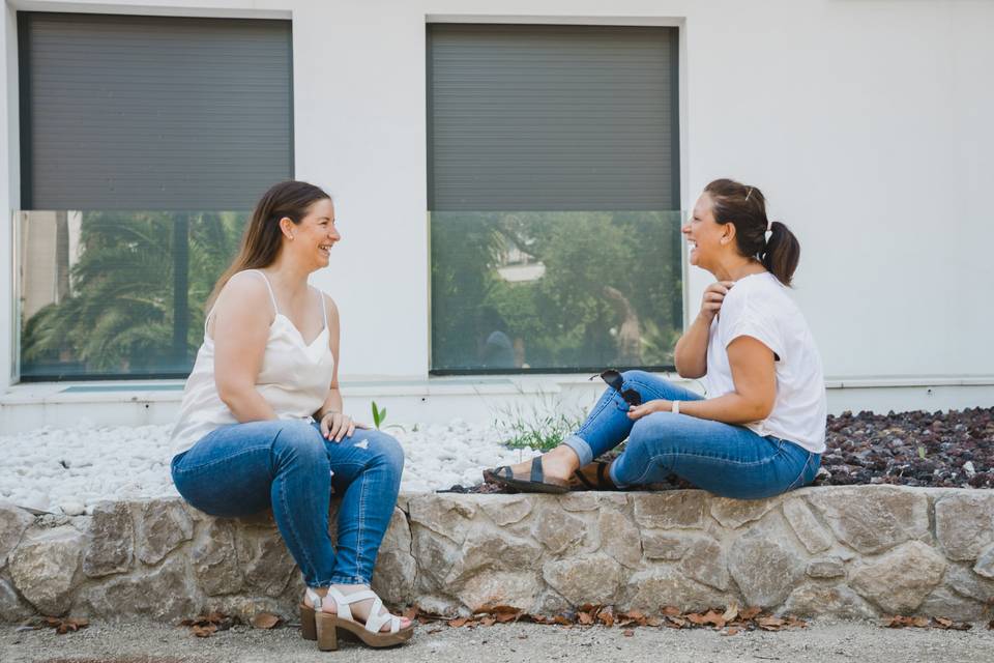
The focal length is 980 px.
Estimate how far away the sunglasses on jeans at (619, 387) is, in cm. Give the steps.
Opposite edges: (597, 373), (640, 403)
True size ~ 18.6 cm
Apparent size = sqrt((640 - 597)**2 + (403 - 373)**2) = 52 px
Depth = focal length * true size / apparent size = 980 * 18.6 / 52 = 350.5 cm
